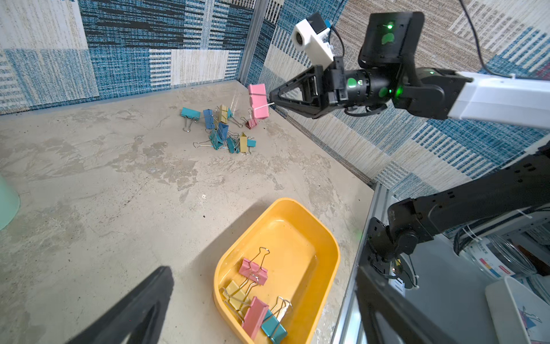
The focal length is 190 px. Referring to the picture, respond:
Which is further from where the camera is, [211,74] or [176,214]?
[211,74]

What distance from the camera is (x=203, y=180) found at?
45.1 centimetres

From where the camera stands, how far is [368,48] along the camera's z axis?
29.7 cm

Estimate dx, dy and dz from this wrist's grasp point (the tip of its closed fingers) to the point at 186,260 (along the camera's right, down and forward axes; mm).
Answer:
(-137, 101, 237)

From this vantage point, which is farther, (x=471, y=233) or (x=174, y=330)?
(x=471, y=233)

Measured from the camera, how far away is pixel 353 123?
0.705m

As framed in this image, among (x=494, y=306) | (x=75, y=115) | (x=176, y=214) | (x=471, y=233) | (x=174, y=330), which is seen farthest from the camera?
(x=471, y=233)

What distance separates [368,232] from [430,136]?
348 mm

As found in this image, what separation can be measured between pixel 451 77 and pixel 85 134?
0.671 metres

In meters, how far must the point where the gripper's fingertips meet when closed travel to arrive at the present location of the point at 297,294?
0.320

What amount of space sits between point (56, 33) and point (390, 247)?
2.735 feet

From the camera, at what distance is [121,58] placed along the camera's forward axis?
49.4 centimetres

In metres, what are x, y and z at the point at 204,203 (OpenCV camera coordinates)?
(-0.132, 0.074, 0.415)

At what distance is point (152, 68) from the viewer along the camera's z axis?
572mm

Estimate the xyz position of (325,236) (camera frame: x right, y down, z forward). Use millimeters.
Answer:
(127, 139, 409)

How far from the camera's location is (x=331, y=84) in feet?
0.929

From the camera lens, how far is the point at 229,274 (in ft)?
1.117

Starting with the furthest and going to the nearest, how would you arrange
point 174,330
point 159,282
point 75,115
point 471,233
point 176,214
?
1. point 471,233
2. point 75,115
3. point 176,214
4. point 174,330
5. point 159,282

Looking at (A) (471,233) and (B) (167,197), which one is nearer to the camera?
(B) (167,197)

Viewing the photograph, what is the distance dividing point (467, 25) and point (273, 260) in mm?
691

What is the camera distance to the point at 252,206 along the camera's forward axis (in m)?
0.455

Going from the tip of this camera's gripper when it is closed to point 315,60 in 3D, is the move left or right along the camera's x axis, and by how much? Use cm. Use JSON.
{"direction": "right", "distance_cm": 7.7}

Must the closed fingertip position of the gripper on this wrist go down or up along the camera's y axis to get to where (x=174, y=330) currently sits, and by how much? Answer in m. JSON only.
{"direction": "down", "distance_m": 0.165}

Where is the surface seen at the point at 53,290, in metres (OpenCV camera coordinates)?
(-0.278, 0.153, 0.252)

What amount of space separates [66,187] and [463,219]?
73.9 centimetres

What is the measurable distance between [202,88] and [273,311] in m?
0.677

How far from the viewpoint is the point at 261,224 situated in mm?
390
